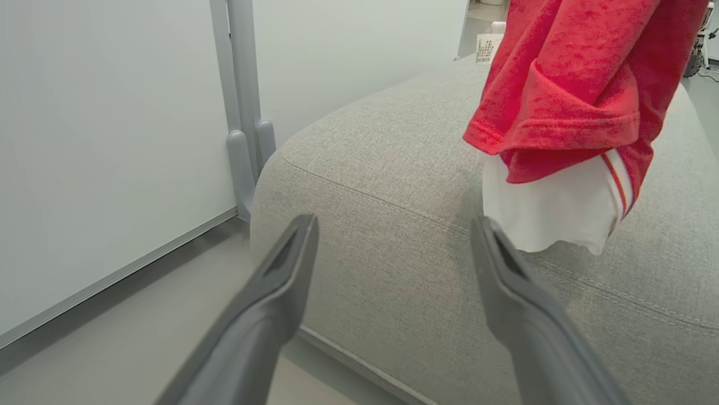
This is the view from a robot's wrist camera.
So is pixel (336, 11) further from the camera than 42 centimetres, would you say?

yes

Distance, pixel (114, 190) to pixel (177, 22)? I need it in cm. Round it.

27 centimetres

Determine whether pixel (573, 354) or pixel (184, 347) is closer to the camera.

pixel (573, 354)

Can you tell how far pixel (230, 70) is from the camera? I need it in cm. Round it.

67 centimetres

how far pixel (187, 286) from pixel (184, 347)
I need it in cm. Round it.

13 centimetres

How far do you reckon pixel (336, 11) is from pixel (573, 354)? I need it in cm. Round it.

89 centimetres

